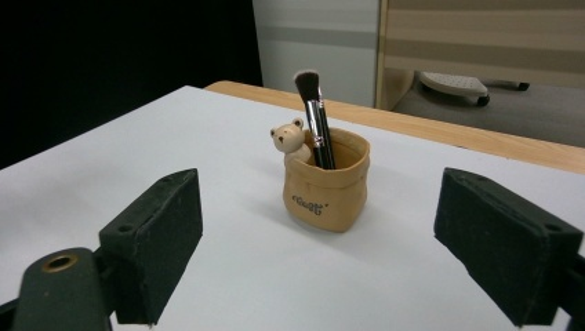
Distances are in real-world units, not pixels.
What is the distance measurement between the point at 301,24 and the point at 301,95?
54.55 inches

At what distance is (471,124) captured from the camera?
1552 millimetres

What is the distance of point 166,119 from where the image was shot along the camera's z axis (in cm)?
53.8

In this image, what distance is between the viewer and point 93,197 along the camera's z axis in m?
0.372

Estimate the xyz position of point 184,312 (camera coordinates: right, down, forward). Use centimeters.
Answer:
(-8.6, 11.8, 23.9)

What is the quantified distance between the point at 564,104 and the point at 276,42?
1.606 meters

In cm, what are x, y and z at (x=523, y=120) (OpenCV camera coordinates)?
(120.0, -23.2, 153.9)

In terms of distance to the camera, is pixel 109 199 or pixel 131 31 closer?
pixel 109 199

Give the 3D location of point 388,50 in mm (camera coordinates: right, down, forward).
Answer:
(456, -543, 1409)

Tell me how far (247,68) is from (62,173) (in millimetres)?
1359

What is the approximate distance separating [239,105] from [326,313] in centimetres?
41.5

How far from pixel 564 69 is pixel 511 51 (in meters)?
0.189

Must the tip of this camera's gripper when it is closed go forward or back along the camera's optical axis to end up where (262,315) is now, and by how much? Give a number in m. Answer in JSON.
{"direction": "forward", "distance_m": 0.119}

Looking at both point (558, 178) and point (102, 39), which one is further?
point (102, 39)

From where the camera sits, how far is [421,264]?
25.3 centimetres

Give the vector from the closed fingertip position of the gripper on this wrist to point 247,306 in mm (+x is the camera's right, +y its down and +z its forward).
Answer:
(-44, 106, 125)

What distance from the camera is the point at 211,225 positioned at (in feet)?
1.030

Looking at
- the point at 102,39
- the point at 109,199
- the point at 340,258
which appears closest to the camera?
the point at 340,258

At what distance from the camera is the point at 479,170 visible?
13.46 inches

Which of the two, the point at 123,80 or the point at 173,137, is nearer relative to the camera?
the point at 173,137

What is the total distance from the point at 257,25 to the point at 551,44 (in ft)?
4.286

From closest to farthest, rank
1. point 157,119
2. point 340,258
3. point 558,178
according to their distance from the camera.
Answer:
point 340,258 < point 558,178 < point 157,119

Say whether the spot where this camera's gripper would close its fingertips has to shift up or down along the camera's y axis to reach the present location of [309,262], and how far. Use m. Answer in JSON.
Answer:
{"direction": "down", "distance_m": 0.080}

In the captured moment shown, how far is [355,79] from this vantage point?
60.51 inches

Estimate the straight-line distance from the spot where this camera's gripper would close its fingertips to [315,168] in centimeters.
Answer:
13.8

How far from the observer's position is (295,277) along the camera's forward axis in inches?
10.01

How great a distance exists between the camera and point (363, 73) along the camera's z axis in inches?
59.17
